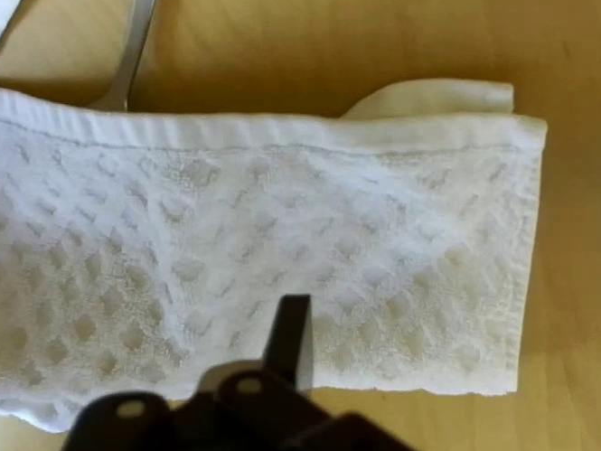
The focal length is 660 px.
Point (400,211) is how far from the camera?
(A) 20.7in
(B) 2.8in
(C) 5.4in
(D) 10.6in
D
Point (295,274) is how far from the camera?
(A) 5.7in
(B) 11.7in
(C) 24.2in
B
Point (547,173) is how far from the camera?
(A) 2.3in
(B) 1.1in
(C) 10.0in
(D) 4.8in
C
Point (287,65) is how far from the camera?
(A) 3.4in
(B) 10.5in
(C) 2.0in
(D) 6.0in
B
